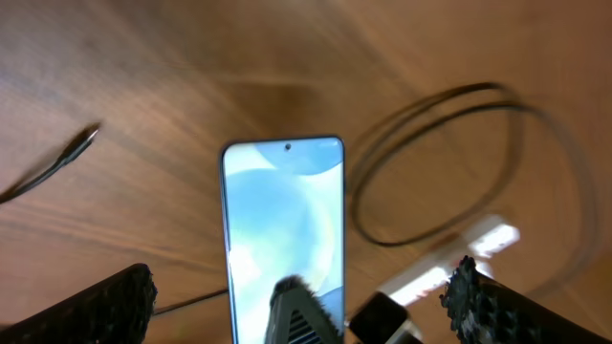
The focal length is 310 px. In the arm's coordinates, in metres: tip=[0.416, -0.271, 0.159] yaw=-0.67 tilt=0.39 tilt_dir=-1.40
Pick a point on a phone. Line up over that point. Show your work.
Phone: at (281, 173)
Where the gripper would land: (260, 142)
Gap right in the picture ≈ 0.009 m
Gap up in the picture ≈ -0.019 m
Picture right, in the arm's axes = (cos(yaw), sin(yaw)) = (cos(-0.67), sin(-0.67)) = (0.784, -0.621)
Picture up, in the arm's axes = (-sin(yaw), cos(yaw)) = (0.621, 0.784)
Move = gap right × picture right + gap up × picture up = 0.009 × (0.784, -0.621) + (-0.019) × (0.621, 0.784) = (-0.005, -0.020) m
New position = tip + move = (0.416, -0.271) + (-0.005, -0.020) = (0.411, -0.291) m
Distance to move = √((-0.005)² + (-0.020)²) = 0.021 m
Lined up before moving (within 0.02 m)? 0.021 ≥ 0.02, so no
